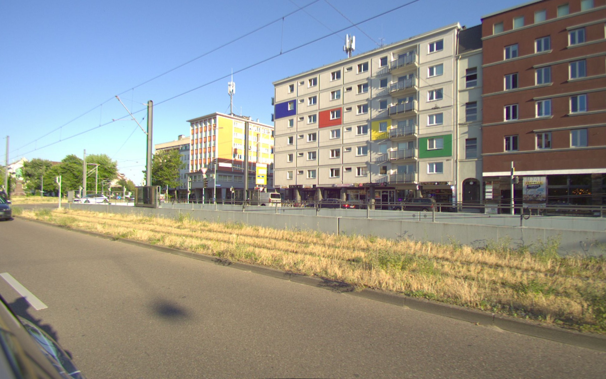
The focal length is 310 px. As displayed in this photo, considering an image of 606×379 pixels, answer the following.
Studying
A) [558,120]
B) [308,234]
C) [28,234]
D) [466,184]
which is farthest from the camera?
[466,184]

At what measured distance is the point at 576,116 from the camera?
2882 cm

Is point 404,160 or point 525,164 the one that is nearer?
point 525,164

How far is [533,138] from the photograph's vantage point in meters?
30.8

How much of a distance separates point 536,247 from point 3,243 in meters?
14.9

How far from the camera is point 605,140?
2748cm

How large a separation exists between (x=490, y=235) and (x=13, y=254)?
11960 millimetres

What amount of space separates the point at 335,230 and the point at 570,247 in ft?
19.4

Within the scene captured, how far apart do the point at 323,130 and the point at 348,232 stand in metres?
38.5

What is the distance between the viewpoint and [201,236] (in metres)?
10.5

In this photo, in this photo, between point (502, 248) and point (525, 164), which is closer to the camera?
point (502, 248)

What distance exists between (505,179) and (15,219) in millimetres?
41172

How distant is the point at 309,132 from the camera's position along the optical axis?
161 ft

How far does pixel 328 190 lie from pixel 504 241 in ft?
142

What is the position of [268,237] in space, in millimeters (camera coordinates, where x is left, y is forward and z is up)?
(998, 10592, -1605)

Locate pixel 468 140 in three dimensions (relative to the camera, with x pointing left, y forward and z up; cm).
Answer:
(-1893, 3501, 521)

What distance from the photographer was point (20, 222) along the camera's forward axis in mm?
17432

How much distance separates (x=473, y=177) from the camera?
112 feet

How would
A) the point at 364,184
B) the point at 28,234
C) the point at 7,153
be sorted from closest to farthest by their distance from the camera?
the point at 28,234 < the point at 364,184 < the point at 7,153

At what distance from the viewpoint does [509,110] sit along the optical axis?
32.3 meters

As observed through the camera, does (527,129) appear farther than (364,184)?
No

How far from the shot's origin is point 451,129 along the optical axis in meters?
35.6

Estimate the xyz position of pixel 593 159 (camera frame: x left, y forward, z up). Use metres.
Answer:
(-26.25, 27.99, 2.54)
